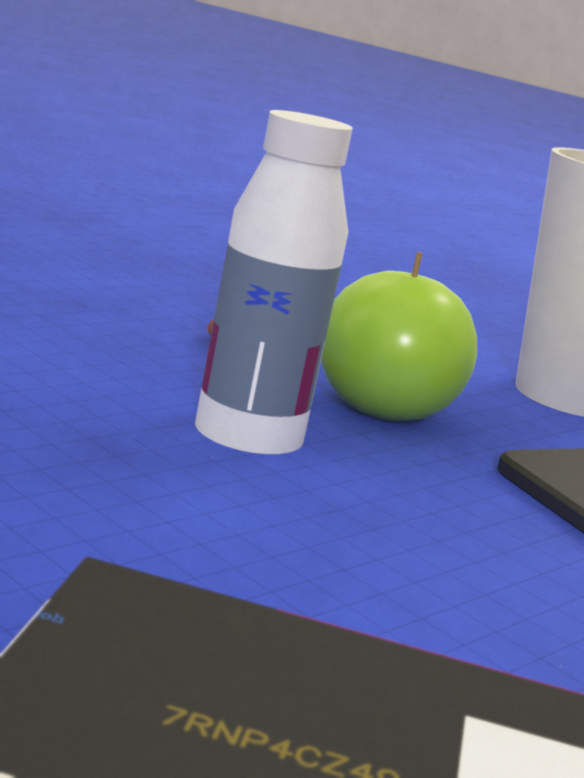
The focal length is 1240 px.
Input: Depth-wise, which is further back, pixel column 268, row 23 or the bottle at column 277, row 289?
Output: pixel column 268, row 23
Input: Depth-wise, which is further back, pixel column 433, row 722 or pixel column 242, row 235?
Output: pixel column 242, row 235
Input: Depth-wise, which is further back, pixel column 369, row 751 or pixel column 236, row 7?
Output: pixel column 236, row 7
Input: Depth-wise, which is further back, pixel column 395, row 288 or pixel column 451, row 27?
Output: pixel column 451, row 27
